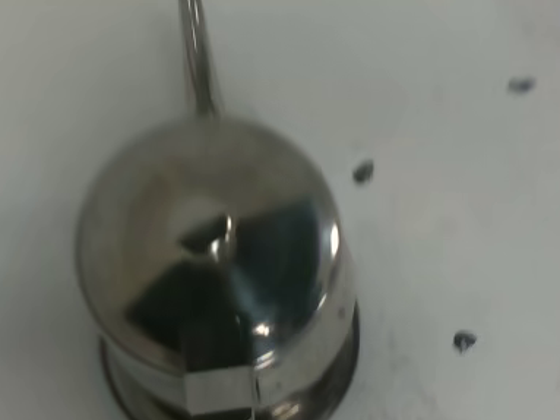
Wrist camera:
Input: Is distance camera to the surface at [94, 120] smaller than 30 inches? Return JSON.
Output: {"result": true}
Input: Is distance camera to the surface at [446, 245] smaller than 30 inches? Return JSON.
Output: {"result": true}
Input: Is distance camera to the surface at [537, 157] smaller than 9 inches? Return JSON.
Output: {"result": false}
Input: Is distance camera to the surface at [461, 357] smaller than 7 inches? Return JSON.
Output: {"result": false}
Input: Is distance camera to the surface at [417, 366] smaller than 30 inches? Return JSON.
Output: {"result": true}
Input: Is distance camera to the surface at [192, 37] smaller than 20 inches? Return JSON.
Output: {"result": true}
